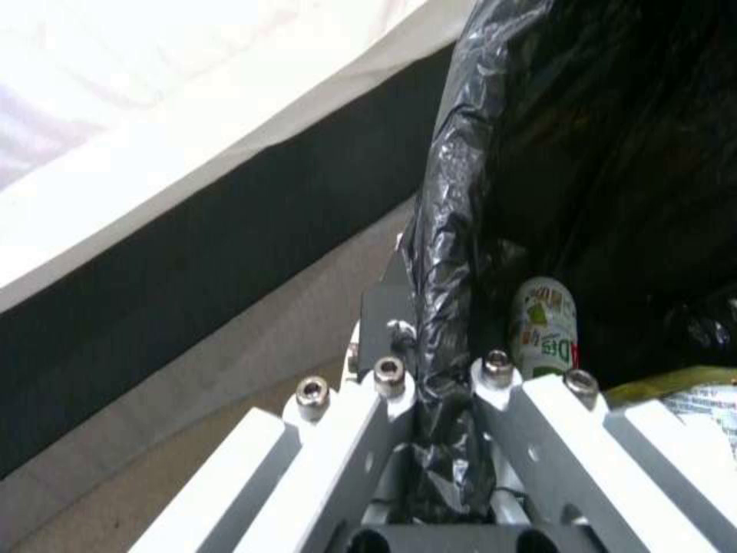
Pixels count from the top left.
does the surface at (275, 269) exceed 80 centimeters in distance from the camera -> no
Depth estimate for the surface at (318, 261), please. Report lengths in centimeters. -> 40.6 centimeters
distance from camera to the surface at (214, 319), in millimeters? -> 363 millimeters
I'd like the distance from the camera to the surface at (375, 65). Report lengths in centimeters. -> 31.0 centimeters
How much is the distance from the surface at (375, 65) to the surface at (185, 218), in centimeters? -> 17.8 centimeters
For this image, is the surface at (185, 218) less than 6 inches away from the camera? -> no
